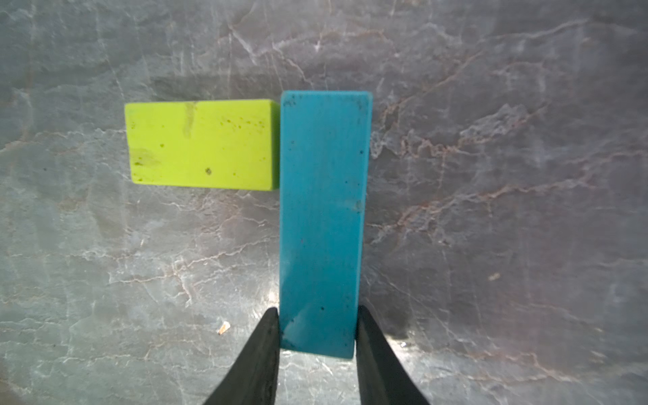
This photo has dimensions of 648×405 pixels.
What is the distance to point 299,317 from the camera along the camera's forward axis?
0.085m

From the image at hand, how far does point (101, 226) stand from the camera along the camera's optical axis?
0.118m

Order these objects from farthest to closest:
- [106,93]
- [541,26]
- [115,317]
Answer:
[115,317] > [106,93] > [541,26]

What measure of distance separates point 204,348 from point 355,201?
0.359ft

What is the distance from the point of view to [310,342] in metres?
0.086

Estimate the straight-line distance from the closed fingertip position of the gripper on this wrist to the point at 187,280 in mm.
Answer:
69

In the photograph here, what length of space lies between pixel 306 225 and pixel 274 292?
43mm

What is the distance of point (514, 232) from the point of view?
0.082 m

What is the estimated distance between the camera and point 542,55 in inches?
2.88

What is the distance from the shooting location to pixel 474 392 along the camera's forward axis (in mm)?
94

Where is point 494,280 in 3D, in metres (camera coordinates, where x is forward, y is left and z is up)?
(0.086, -0.067, -0.030)

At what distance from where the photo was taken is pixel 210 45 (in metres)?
0.093

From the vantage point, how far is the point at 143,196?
0.110 metres

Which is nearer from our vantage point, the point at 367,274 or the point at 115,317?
the point at 367,274

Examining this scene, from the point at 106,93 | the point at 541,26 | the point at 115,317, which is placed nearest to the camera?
the point at 541,26

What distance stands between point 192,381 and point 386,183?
14.1 centimetres

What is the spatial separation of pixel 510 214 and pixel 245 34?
118 millimetres

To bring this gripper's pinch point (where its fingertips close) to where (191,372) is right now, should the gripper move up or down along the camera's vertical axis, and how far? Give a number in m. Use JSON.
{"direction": "down", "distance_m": 0.037}

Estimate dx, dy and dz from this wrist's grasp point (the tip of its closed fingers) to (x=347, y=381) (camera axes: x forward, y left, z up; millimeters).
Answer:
(9, -12, -29)

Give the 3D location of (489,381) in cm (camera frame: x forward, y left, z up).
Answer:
(9.2, -6.9, -7.0)

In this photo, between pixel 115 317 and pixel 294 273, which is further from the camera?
pixel 115 317

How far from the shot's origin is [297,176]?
78 mm

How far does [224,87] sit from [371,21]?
61 mm

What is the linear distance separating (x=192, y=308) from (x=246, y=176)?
78 millimetres

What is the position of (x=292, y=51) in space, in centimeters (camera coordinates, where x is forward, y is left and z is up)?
(8.7, 1.0, 5.2)

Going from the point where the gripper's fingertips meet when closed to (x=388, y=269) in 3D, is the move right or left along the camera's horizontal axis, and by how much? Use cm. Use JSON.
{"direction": "right", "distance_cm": 2.8}
